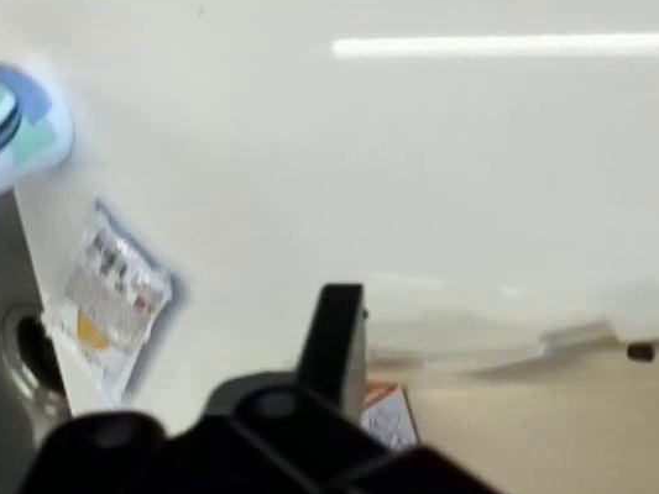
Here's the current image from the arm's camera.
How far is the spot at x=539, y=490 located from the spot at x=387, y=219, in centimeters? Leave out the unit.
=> 13.8
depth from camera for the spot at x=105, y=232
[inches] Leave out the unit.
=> 19.5
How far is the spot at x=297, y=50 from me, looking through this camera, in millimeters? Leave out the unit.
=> 397
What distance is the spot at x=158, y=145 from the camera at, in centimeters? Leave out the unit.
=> 46.4
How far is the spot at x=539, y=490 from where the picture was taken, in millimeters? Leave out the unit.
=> 397
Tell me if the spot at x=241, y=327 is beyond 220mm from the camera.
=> Yes.
